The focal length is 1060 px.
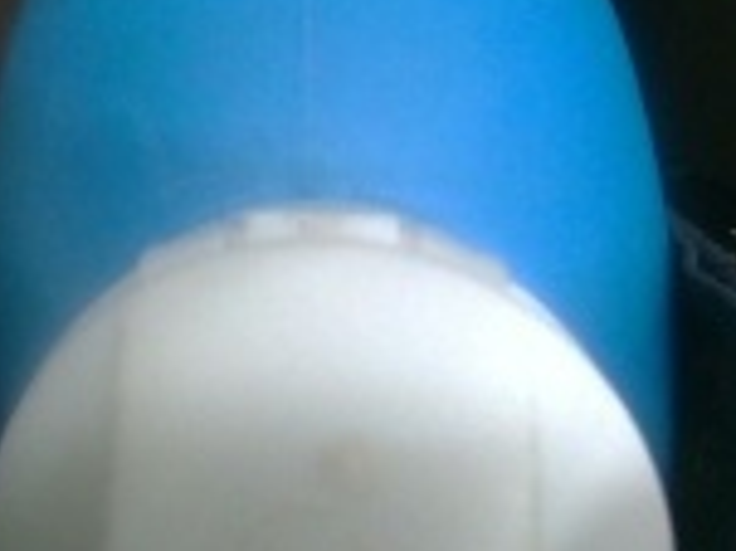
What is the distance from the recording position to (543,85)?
0.261ft

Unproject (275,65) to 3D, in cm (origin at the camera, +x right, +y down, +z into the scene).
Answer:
(-0.7, -1.5, 7.4)

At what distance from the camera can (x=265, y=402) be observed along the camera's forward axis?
61mm

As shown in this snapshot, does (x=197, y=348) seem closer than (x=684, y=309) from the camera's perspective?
Yes

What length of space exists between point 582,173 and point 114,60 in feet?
0.116

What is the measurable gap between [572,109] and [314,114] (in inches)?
0.80

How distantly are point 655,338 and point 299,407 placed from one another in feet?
0.117

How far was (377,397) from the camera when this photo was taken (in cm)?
6.2

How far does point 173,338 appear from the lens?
0.062 metres

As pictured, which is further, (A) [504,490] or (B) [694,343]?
(B) [694,343]

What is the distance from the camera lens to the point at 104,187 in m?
0.074

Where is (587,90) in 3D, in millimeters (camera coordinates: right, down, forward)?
(16, -14, 83)

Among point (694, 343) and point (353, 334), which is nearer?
point (353, 334)

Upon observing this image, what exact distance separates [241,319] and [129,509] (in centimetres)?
1.3

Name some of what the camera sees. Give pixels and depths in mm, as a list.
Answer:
- blue bottle (324,7): 75 mm
- white cap (324,538): 61 mm

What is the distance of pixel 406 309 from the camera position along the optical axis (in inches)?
2.53

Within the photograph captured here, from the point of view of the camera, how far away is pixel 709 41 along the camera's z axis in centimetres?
11.5

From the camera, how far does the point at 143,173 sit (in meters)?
0.073
